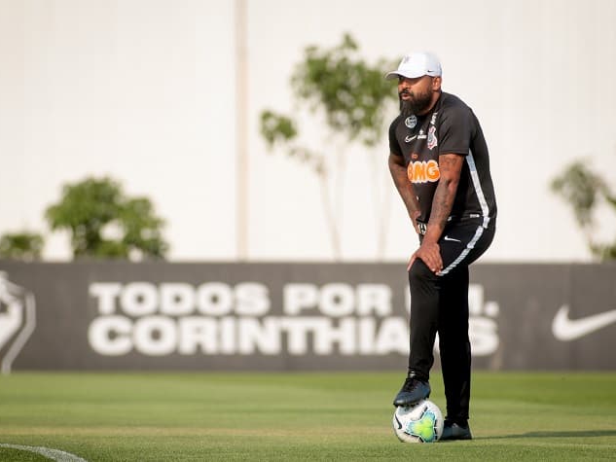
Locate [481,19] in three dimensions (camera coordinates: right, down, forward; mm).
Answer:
(4381, -5341, 71652)

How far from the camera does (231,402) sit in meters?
25.9

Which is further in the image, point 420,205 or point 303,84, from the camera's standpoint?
point 303,84

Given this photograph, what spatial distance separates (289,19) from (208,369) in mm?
30416

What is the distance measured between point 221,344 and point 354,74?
23.7 metres

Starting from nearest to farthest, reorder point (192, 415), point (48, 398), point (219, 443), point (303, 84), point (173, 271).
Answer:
1. point (219, 443)
2. point (192, 415)
3. point (48, 398)
4. point (173, 271)
5. point (303, 84)

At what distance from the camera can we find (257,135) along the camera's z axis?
231ft

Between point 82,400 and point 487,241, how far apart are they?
35.6 ft

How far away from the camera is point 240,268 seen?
43.2 metres

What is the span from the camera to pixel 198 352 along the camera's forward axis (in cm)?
4252

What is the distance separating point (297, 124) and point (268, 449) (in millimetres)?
52224

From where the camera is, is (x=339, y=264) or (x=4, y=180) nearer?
(x=339, y=264)

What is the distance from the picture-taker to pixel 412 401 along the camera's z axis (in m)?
15.5

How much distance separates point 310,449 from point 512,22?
5893 centimetres

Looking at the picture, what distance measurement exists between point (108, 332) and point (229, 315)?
1.84 meters

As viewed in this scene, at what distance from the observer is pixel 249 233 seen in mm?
69305

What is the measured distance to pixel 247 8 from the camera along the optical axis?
6956cm

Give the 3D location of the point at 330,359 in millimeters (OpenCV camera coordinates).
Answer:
(338, 1939, 42753)

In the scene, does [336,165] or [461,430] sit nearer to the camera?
[461,430]

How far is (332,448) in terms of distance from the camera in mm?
14860

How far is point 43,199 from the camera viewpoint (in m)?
78.6

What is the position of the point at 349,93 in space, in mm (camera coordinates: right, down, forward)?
(974, -3195, 65944)

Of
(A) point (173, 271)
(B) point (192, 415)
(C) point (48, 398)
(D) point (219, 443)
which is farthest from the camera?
(A) point (173, 271)
